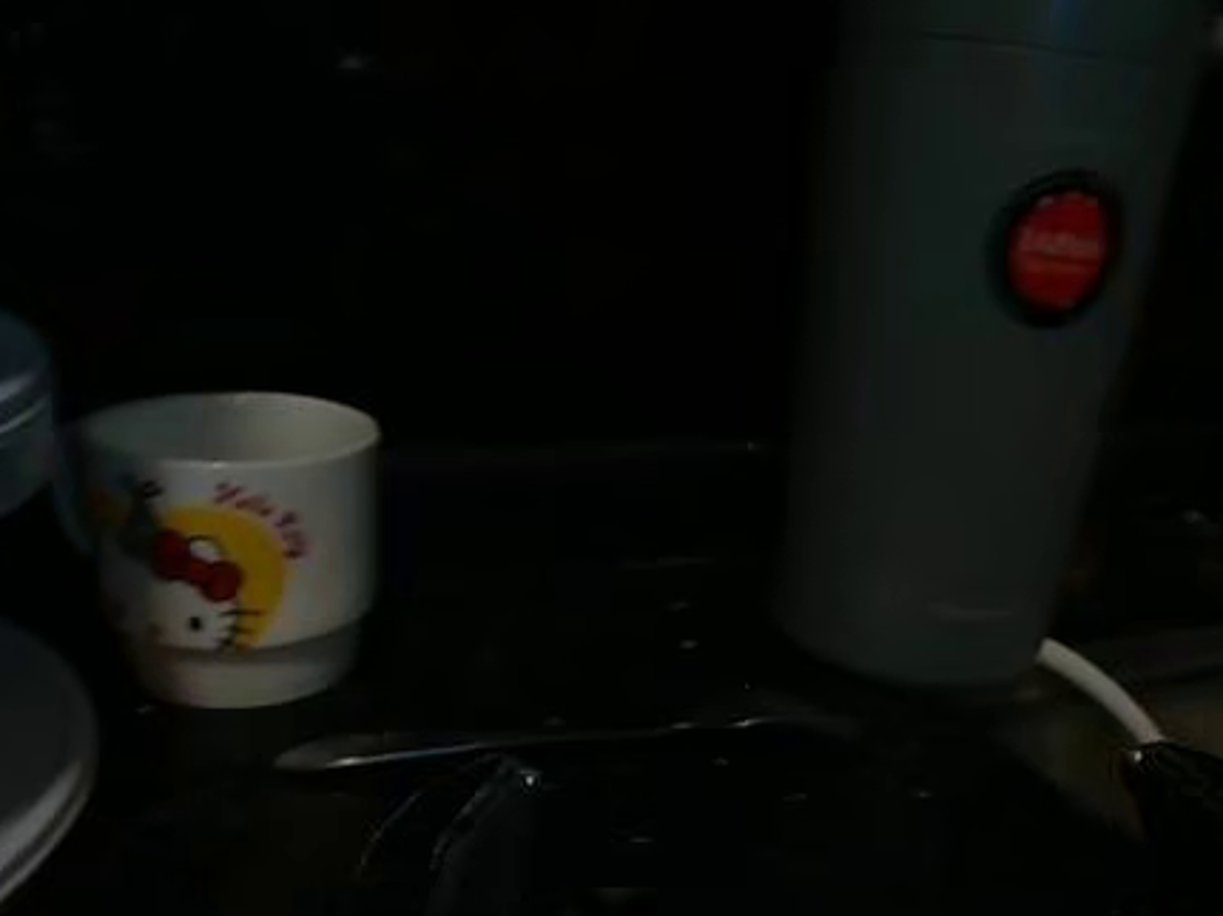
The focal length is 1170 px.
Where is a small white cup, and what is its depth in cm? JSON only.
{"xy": [226, 499], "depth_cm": 32.0}
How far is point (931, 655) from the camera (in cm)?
41.9
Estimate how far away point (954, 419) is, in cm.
38.6
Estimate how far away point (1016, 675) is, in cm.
44.0
